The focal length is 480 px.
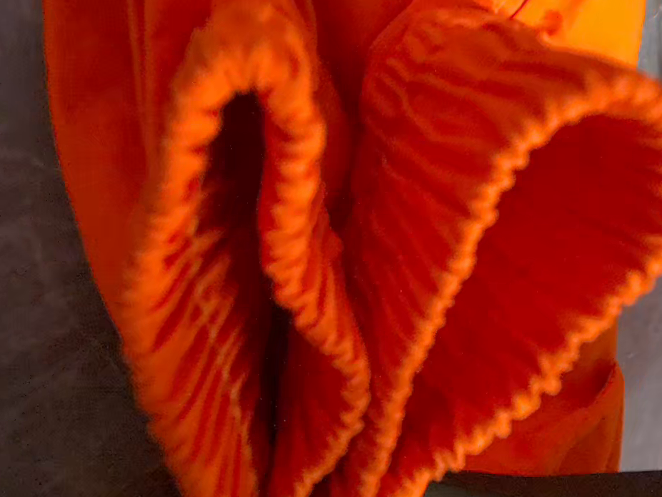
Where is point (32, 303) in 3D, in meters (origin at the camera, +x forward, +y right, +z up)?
(0.093, -0.060, -0.010)

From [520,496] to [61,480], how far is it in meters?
0.130

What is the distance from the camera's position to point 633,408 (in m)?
0.345

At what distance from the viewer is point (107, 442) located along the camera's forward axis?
0.346 feet

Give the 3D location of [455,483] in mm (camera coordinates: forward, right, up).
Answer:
(161, 39, -70)

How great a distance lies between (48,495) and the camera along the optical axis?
9.8cm

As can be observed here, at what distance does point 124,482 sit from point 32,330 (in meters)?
0.039

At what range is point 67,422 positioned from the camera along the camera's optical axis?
9.9 cm

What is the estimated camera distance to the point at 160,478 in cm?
11.4

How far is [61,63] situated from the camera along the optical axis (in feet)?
0.294

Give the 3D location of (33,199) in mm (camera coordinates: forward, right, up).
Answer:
(92, -59, 9)

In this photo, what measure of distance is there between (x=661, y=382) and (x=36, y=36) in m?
0.448

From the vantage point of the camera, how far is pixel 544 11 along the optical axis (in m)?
0.168

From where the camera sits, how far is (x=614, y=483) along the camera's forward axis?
157 mm

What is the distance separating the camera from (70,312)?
98mm
